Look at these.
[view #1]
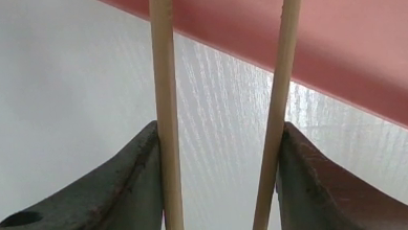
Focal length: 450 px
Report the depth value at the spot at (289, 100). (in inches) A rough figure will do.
8 inches.
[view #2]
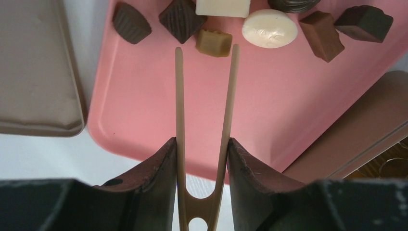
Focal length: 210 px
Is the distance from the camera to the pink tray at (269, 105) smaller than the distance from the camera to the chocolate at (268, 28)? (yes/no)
No.
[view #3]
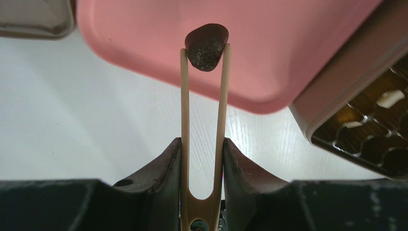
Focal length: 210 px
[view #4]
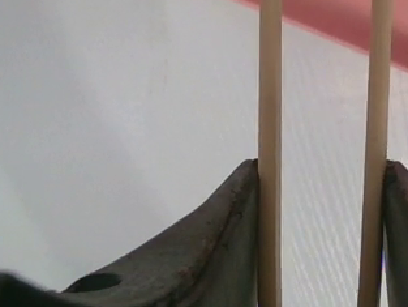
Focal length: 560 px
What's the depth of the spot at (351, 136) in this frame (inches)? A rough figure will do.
10 inches.
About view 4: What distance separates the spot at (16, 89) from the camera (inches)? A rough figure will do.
11 inches.
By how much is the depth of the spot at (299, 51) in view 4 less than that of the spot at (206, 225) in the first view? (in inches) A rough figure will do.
3 inches.
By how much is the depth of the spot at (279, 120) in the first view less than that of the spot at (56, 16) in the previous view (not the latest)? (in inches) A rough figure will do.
2 inches.
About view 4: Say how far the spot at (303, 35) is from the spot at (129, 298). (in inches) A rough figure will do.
7 inches.
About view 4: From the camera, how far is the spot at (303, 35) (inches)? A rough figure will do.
9 inches.
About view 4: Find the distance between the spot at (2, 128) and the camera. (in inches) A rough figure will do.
11 inches.
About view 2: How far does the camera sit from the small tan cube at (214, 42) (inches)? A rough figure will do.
6 inches.
